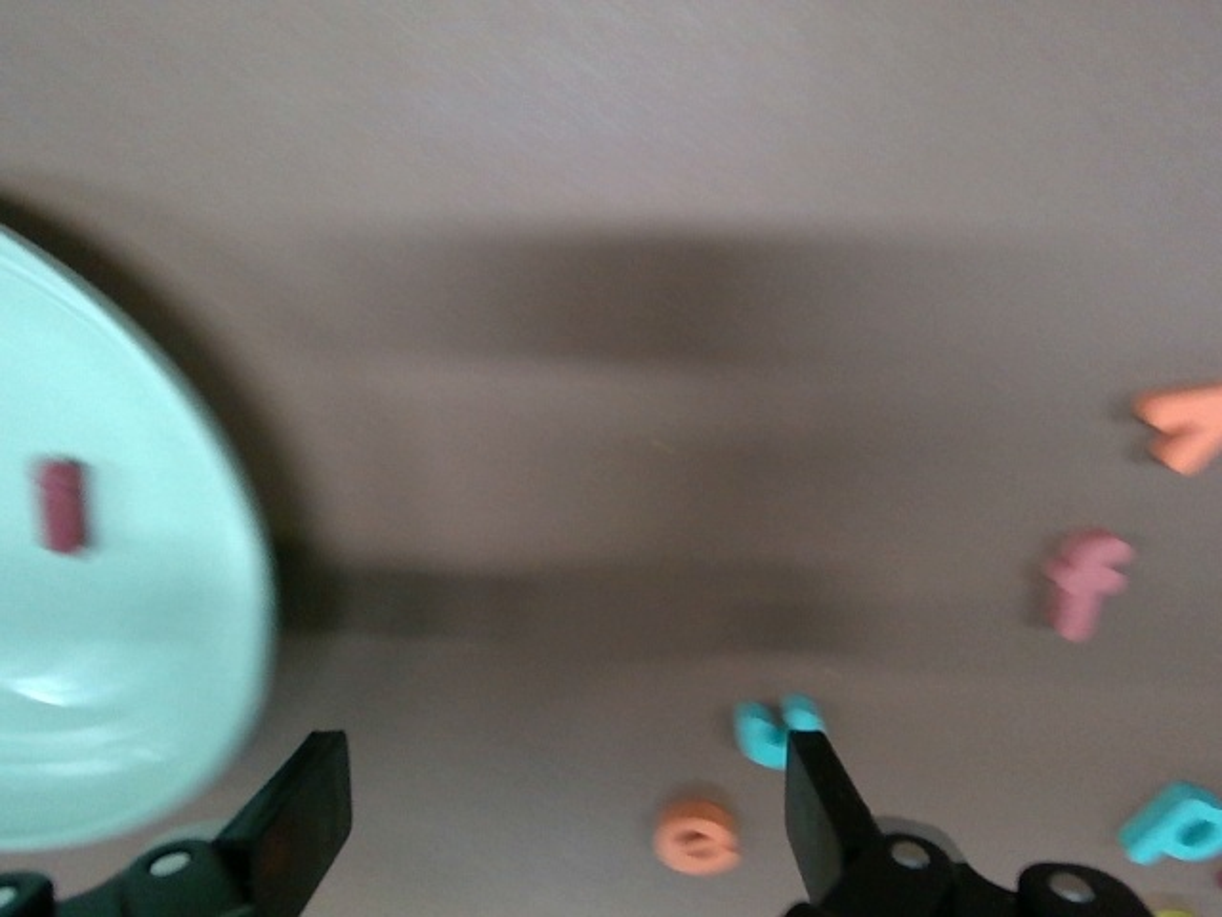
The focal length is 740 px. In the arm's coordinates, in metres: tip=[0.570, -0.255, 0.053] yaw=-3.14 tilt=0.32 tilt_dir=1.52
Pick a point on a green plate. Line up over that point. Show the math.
Green plate: at (138, 635)
Where the gripper would land: (584, 599)
Offset right in the picture ≈ -0.131 m
Offset up in the picture ≈ -0.007 m
Picture right, in the arm's axes = (cos(yaw), sin(yaw)) = (cos(-3.14), sin(-3.14)) = (-1.000, -0.002)
Picture up, in the arm's axes = (-sin(yaw), cos(yaw)) = (0.002, -1.000)
Move = offset right × picture right + offset up × picture up = -0.131 × (-1.000, -0.002) + (-0.007) × (0.002, -1.000) = (0.131, 0.007) m
Target = tip + move = (0.570, -0.255) + (0.131, 0.007) = (0.701, -0.248) m
Length of the move = √(0.131² + 0.007²) = 0.131 m
Lined up before the move (within 0.02 m)? 0.131 ≥ 0.02, so no
